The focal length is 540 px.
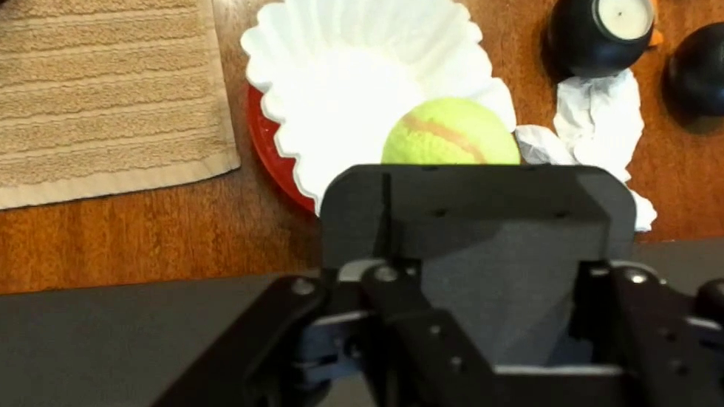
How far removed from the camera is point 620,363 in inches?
3.97

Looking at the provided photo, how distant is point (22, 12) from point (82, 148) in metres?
0.086

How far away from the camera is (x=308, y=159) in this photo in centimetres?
26.1

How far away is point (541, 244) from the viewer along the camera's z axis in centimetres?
13.6

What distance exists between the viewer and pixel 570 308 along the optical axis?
13.9 cm

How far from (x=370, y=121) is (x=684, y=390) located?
0.711ft

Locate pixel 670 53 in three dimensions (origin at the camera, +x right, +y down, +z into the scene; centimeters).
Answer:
(23.9, -11.6, 41.0)

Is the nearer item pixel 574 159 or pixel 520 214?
pixel 520 214

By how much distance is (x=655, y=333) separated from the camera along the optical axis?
0.095 meters

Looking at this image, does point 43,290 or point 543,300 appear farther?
point 43,290

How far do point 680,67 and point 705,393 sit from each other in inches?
14.81

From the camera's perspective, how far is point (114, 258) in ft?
1.058

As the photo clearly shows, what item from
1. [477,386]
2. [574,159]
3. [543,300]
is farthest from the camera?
[574,159]

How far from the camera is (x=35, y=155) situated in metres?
0.315

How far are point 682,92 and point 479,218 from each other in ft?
1.096

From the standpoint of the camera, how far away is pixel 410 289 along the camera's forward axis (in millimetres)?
117

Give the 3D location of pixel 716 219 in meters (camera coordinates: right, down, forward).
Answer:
(0.269, 0.012, 0.403)

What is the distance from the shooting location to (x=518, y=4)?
390 millimetres

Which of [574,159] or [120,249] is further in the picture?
[574,159]

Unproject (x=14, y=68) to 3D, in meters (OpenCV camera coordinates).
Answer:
(-0.199, -0.078, 0.315)

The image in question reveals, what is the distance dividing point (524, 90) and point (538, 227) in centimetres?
27.2

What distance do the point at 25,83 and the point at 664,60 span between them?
1.436 ft

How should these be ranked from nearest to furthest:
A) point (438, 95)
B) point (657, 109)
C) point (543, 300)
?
point (543, 300) → point (438, 95) → point (657, 109)
